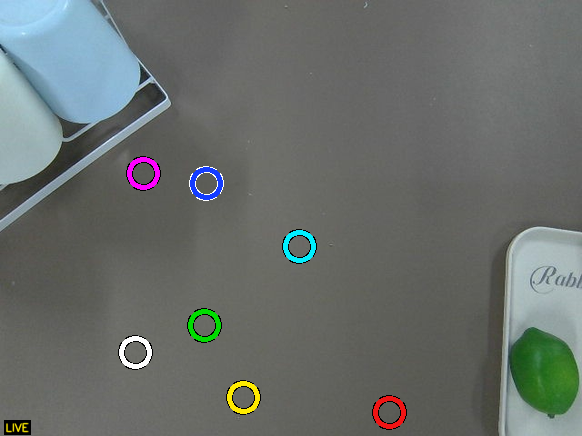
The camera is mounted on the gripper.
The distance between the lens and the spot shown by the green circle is 378 mm.
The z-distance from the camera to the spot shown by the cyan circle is 395 mm.
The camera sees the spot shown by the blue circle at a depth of 398 mm.
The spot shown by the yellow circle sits 371 mm from the camera.
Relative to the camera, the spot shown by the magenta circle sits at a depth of 395 mm.
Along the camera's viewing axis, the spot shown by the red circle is 378 mm out.
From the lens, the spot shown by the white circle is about 370 mm away.
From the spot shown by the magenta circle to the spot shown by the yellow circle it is 223 mm.
